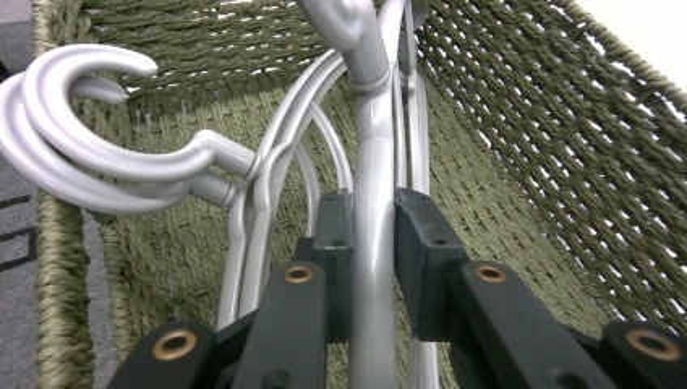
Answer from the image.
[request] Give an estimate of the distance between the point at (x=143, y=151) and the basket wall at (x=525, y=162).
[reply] approximately 26.9 cm
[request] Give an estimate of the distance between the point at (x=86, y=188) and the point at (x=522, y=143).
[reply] approximately 24.8 cm
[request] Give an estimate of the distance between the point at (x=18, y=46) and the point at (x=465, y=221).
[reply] approximately 160.7 cm
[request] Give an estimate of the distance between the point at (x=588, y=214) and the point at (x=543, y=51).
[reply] approximately 10.3 cm
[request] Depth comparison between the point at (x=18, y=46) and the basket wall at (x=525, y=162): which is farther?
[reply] the point at (x=18, y=46)
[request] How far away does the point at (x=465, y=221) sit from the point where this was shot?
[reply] approximately 24.7 cm
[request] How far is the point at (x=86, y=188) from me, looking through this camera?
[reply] approximately 10.3 cm
